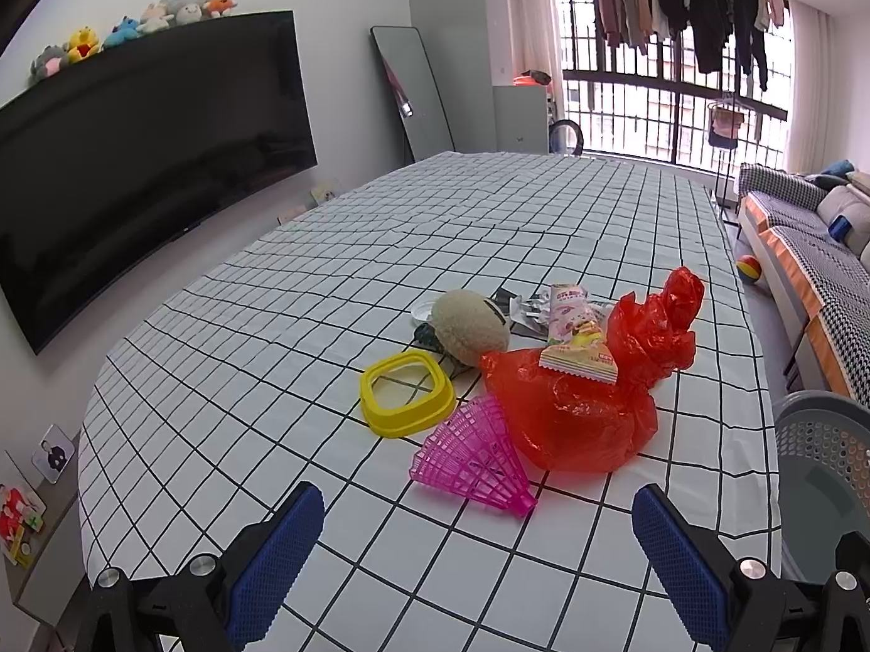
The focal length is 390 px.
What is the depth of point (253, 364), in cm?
34.9
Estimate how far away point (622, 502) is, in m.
0.217
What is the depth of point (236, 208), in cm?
124.4
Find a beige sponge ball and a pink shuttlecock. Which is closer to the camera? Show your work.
Beige sponge ball: pixel (469, 327), depth ~ 27.5 cm
Pink shuttlecock: pixel (469, 457), depth ~ 21.3 cm
Compare the depths: 21.3 < 27.5
Answer: pink shuttlecock
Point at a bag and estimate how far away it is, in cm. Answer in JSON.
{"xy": [567, 421], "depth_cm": 19.7}
